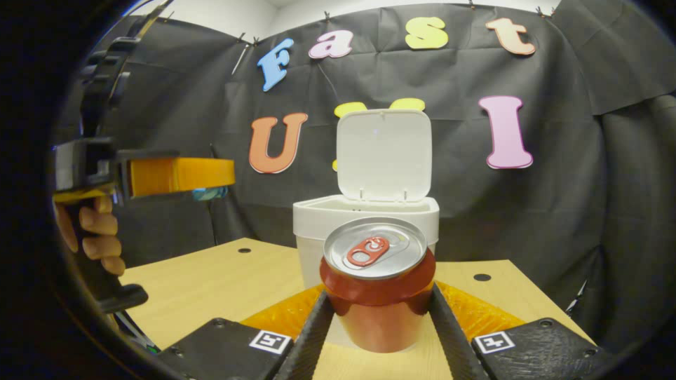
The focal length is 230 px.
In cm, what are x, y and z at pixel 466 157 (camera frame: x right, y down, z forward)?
(41.2, -12.2, 63.1)

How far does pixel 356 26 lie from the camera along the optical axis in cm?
84.9

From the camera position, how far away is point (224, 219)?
3.563ft

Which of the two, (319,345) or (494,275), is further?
(494,275)

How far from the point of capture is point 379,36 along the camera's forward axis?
2.608ft

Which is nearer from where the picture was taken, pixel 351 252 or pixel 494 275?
pixel 351 252

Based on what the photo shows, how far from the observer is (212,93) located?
1054 millimetres

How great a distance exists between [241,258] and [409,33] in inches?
49.87

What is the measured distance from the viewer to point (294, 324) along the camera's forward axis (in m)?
0.09

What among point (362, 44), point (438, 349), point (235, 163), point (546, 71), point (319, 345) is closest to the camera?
point (319, 345)

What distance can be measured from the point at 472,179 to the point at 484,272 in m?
0.35

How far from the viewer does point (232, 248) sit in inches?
33.91

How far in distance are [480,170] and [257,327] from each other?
2.412 ft

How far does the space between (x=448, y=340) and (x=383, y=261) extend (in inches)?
2.27

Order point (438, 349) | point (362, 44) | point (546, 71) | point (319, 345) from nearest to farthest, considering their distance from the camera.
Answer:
point (319, 345) → point (438, 349) → point (546, 71) → point (362, 44)

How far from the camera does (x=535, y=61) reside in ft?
1.49

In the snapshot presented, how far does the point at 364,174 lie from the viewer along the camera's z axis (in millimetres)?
444

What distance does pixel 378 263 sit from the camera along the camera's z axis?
0.10 metres

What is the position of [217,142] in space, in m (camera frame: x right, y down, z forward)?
(-0.684, -0.285, 1.091)

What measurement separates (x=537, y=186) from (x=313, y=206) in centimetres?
70.2

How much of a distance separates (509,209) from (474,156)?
0.24 metres

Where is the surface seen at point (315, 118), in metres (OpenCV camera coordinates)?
(-0.103, -0.335, 0.896)

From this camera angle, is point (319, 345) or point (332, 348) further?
point (332, 348)
